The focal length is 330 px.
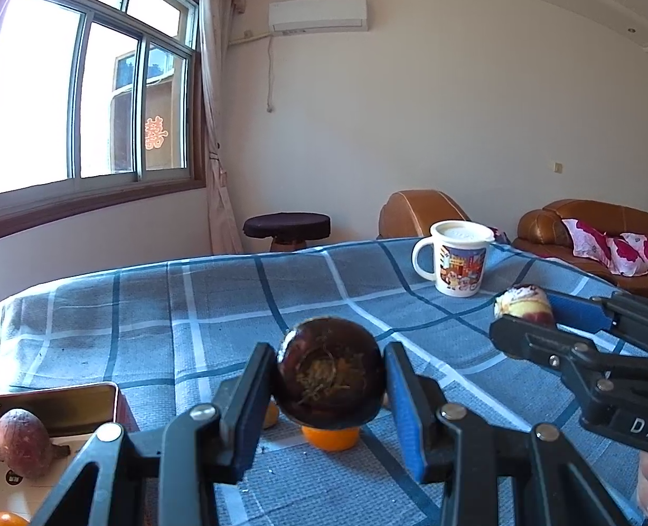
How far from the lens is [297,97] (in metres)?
2.344

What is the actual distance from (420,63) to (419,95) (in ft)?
0.945

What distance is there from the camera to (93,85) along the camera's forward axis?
44.42 inches

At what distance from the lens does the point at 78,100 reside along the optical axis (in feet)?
3.342

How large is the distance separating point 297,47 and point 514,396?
2.760 metres

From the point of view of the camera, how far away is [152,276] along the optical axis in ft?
1.310

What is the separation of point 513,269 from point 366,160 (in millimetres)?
2122

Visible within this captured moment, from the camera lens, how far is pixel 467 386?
0.248 meters

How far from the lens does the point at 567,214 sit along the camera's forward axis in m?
2.052

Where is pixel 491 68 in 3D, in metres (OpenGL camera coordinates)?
(1.381, 1.624, -2.061)

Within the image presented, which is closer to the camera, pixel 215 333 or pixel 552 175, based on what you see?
pixel 215 333

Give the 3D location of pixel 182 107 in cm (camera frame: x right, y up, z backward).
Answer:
(-103.1, 113.3, -199.7)

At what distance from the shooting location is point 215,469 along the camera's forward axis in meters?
0.063

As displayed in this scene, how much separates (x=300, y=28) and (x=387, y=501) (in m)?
2.853

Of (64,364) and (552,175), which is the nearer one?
(64,364)

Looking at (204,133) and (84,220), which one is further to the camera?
(204,133)

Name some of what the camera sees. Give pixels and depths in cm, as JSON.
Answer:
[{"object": "open tin", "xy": [95, 395], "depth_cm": 18.2}, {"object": "dark round fruit", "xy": [332, 373], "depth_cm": 10.4}]

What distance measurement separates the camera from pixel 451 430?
69 millimetres
